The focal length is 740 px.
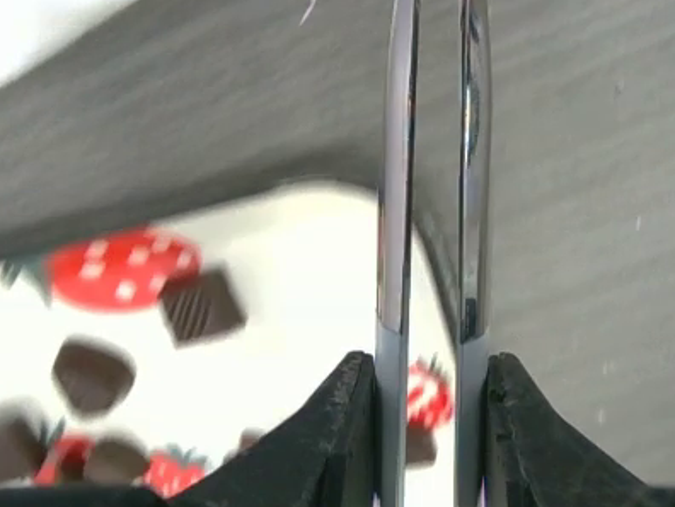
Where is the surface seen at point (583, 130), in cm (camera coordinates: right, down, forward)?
(9.2, -4.6, 26.5)

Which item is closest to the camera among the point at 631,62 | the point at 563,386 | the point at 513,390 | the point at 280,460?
the point at 280,460

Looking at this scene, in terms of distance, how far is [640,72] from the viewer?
0.254 meters

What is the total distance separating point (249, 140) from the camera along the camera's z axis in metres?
0.291

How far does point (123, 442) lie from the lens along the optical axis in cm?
34.4

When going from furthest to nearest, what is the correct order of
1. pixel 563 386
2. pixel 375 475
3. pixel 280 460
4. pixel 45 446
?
pixel 45 446, pixel 563 386, pixel 375 475, pixel 280 460

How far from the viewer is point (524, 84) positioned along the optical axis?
0.866 feet

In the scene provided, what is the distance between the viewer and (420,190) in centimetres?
28.4

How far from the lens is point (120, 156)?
0.303 metres

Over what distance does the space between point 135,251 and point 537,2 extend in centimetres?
18.2

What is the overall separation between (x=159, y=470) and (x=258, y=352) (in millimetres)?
81

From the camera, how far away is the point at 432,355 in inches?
11.84

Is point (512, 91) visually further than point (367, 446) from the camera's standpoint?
Yes

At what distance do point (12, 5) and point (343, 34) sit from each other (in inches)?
4.42

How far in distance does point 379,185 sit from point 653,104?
10.6 centimetres

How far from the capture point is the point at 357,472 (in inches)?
4.48

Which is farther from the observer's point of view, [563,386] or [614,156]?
[563,386]

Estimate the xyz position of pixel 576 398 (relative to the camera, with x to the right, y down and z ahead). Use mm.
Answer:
(101, 61, 299)

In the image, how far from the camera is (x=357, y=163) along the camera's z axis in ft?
0.937

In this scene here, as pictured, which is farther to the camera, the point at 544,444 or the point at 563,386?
the point at 563,386

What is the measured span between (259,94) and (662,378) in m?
0.197

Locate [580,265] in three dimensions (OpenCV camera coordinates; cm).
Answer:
(9.6, 0.5, 28.1)
